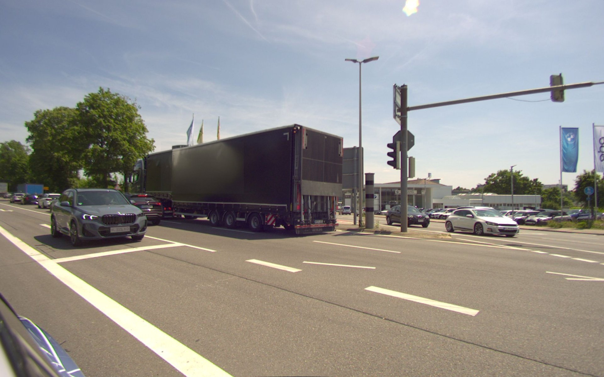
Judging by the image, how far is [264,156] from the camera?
1228cm

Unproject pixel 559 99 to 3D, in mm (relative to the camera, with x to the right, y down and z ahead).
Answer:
(10012, -3264, 12002)

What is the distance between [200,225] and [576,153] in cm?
2933

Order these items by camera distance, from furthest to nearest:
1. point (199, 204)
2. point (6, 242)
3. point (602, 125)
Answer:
point (602, 125), point (199, 204), point (6, 242)

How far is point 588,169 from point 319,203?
90.5ft

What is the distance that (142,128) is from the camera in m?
50.1

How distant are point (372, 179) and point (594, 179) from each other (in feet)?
74.7

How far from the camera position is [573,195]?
86.0 feet

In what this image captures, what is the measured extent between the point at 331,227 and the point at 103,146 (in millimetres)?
47930

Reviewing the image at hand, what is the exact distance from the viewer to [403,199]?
523 inches

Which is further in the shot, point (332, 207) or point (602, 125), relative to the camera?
point (602, 125)

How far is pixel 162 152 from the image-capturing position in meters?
19.0

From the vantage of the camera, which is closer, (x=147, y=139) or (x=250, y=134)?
(x=250, y=134)

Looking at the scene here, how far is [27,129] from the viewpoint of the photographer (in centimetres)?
6050

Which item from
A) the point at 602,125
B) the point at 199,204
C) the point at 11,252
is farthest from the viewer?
the point at 602,125

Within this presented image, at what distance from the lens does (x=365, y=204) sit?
565 inches

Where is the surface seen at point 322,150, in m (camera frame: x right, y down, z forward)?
(0.88, -1.24, 10.94)

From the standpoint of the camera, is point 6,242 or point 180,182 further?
point 180,182

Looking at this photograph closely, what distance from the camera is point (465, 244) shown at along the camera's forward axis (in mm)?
10169

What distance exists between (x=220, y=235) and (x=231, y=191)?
2.71m

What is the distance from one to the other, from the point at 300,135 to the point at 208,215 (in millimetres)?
6885

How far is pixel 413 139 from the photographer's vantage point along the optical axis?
13.6 m

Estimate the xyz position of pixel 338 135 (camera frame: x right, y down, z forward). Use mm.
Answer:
(1516, -1870, 11560)
